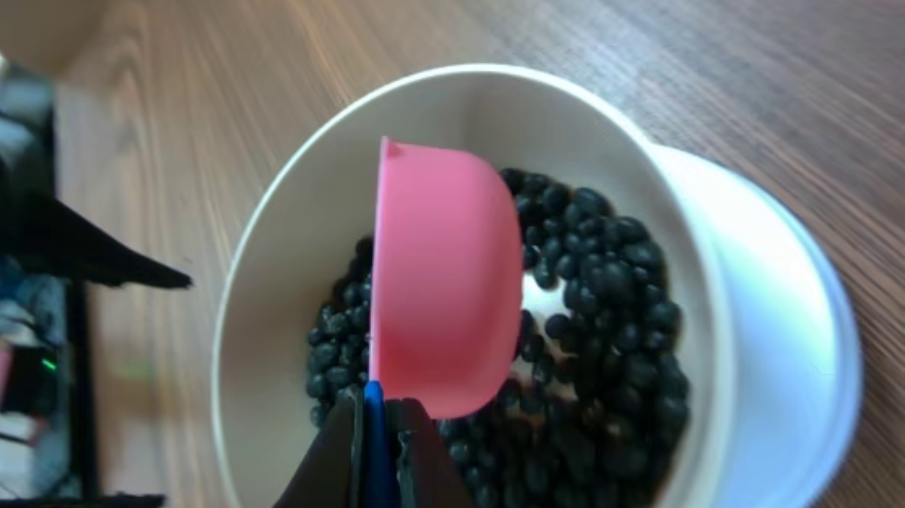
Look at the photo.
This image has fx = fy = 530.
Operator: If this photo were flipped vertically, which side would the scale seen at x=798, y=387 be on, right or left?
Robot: right
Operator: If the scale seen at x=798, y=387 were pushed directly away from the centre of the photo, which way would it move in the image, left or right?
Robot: right
